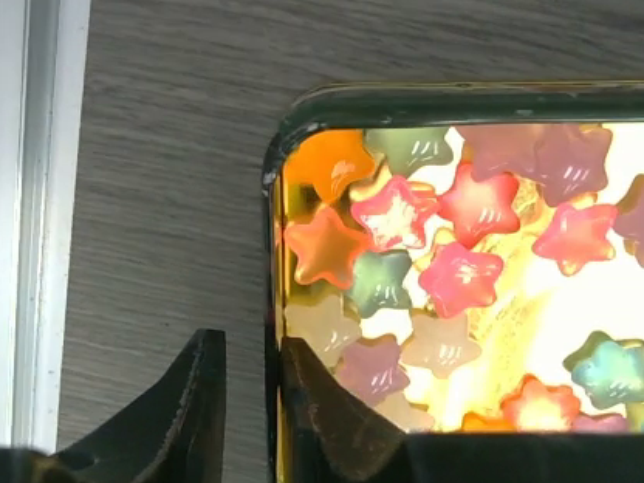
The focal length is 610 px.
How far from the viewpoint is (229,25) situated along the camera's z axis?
14.7cm

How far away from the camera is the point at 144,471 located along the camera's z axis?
0.06 metres

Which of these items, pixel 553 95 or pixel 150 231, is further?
pixel 150 231

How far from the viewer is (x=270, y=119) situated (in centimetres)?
15.5

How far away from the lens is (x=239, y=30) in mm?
148

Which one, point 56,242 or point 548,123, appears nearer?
point 548,123

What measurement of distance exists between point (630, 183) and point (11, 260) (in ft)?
0.55

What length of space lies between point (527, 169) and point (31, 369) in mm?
156

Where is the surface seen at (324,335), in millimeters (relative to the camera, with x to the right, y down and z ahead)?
(0, 25, 161)

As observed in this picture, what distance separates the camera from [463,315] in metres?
0.16

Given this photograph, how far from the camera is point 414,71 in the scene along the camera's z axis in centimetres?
15.1

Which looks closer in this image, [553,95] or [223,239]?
[553,95]

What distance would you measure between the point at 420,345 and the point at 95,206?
0.10 meters

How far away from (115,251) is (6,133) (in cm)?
4.3

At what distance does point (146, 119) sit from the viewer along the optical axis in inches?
6.13

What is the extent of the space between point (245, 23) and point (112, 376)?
112 millimetres

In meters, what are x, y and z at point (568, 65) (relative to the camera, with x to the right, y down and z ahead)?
(0.058, -0.041, 0.150)

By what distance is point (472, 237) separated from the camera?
0.16 m

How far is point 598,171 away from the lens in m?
0.15

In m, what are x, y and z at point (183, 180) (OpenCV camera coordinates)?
(-0.037, -0.016, 0.161)
